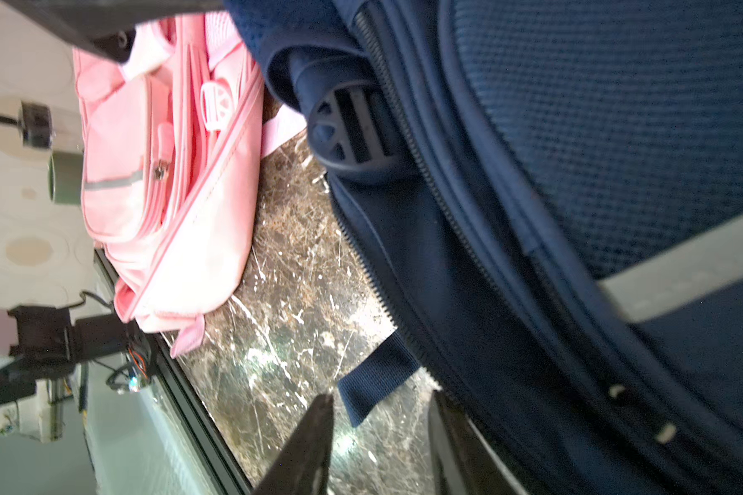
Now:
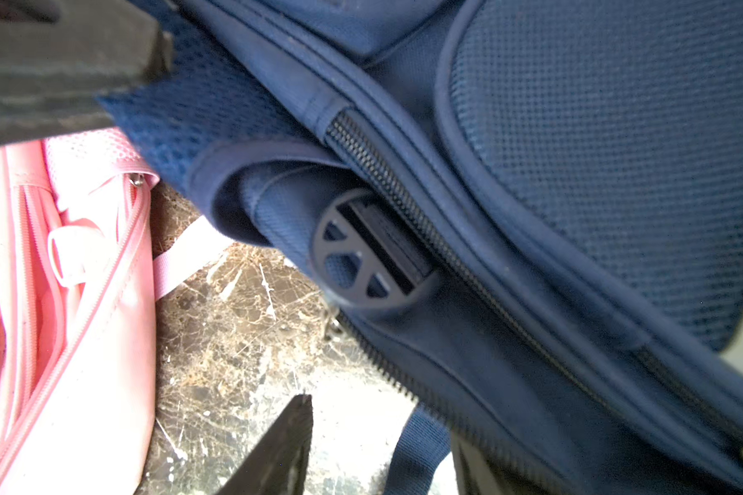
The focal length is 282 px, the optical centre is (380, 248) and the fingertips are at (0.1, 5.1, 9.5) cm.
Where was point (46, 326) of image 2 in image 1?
[197, 157]
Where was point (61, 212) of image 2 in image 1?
[210, 71]
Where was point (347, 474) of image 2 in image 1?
[360, 333]
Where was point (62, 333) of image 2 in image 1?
[204, 164]
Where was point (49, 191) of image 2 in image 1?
[204, 52]
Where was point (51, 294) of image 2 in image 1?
[200, 133]
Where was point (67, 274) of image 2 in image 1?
[209, 119]
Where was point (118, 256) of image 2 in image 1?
[238, 112]
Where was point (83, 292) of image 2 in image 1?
[218, 137]
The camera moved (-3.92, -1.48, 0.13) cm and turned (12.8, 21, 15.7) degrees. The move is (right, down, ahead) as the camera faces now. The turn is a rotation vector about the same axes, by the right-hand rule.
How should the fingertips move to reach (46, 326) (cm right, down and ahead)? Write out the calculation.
Same point in image 1: (197, 157)
Lens distortion: small
Without the rotation = (197, 157) rotated by (-12.8, -21, -15.7) degrees = (-14, 289)
Parallax in x = -14 − 46 = -60 px
Pixels from centre = -14 − 380 = -394 px
Depth = (focal length × move right − pixels from centre × move ahead) / parallax = (282 × (-3.92) − (-394) × 0.13) / (-60) = (-1105.44 − (-51.22)) / (-60) = -1054.22 / (-60) = 17.6 cm
Right of the camera ≈ -21.0 cm
Down from the camera ≈ 4.5 cm
Offset = (right, down, depth) − fingertips = (-21.0, 4.5, 17.6) − (0.1, 5.1, 9.5) = (-21.1, -0.6, 8.1) cm
If I closed now, would that point be between the fingertips? no
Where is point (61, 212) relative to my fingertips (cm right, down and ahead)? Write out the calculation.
Same point in image 1: (210, 71)
Lens distortion: small
Without the rotation = (210, 71) rotated by (-12.8, -21, -15.7) degrees = (2, 179)
Parallax in x = 2 − 61 = -59 px
Pixels from centre = 2 − 380 = -378 px
Depth = (focal length × move right − pixels from centre × move ahead) / parallax = (282 × (-3.92) − (-378) × 0.13) / (-59) = (-1105.44 − (-49.14)) / (-59) = -1056.3 / (-59) = 17.9 cm
Right of the camera ≈ -20.4 cm
Down from the camera ≈ -2.2 cm
Offset = (right, down, depth) − fingertips = (-20.4, -2.2, 17.9) − (0.1, 5.1, 9.5) = (-20.5, -7.3, 8.4) cm
If I closed now, would that point be between the fingertips? no
